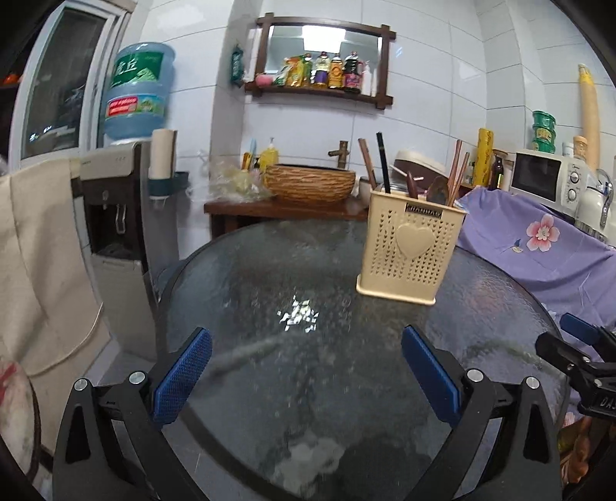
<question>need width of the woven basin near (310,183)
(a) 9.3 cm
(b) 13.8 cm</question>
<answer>b</answer>
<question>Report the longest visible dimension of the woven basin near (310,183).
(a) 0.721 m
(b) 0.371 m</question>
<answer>b</answer>
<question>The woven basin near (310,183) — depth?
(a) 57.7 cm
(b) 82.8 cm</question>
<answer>b</answer>
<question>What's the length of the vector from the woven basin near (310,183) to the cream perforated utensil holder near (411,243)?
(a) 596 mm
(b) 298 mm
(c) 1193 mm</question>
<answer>a</answer>
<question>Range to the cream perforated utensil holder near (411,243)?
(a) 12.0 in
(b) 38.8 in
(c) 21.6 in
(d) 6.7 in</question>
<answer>a</answer>
